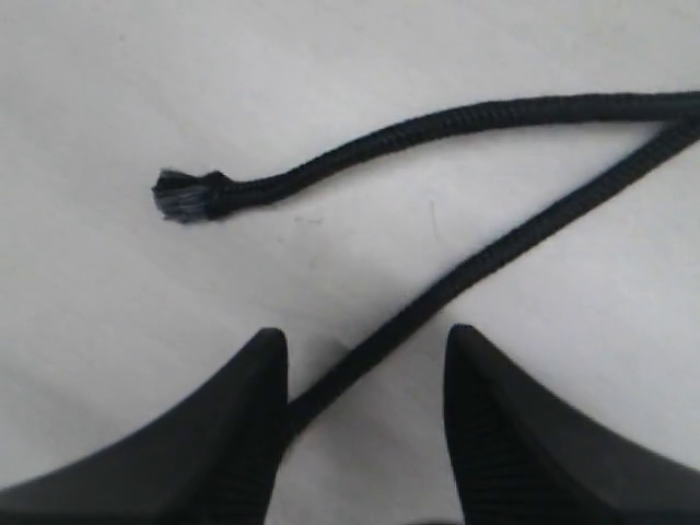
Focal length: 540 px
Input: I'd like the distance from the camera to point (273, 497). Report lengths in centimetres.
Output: 14.9
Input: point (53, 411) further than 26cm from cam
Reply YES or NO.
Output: NO
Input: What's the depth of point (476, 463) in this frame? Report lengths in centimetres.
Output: 9.5
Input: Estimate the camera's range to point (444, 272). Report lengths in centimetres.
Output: 14.6
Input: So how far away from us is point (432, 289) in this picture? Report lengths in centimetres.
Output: 14.2
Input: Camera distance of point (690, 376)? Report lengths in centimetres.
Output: 13.9
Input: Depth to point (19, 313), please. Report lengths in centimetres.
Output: 15.8
